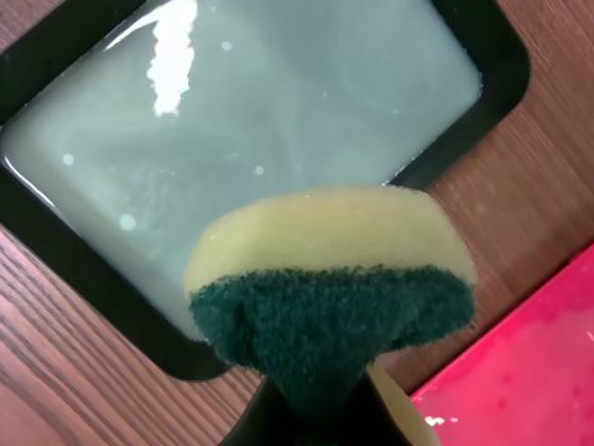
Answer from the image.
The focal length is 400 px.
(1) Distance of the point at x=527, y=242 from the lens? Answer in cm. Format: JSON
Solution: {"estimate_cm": 27.9}
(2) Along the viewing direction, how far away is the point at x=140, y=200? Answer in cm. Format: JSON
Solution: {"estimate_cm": 24.2}
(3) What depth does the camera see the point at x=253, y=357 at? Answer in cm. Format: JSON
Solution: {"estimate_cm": 6.8}
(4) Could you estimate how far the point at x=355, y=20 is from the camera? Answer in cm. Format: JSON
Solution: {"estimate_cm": 24.3}
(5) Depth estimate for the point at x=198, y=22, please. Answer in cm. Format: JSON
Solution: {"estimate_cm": 23.4}
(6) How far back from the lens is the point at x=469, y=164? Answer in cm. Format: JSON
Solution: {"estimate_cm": 26.7}
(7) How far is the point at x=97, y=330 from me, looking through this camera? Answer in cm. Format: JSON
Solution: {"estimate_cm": 25.3}
